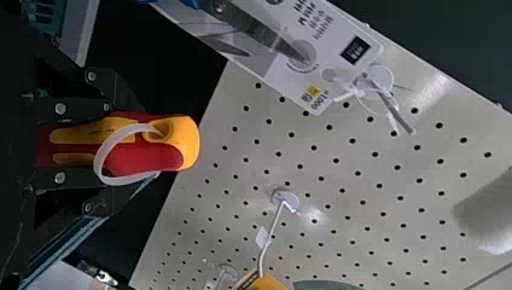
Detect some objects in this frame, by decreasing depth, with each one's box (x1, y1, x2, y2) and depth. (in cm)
1. white pegboard hook: [204, 263, 238, 290], 41.1 cm
2. white pegboard hook: [257, 188, 299, 278], 32.3 cm
3. white perforated pegboard: [130, 36, 512, 290], 30.7 cm
4. white cable tie: [269, 25, 286, 52], 17.5 cm

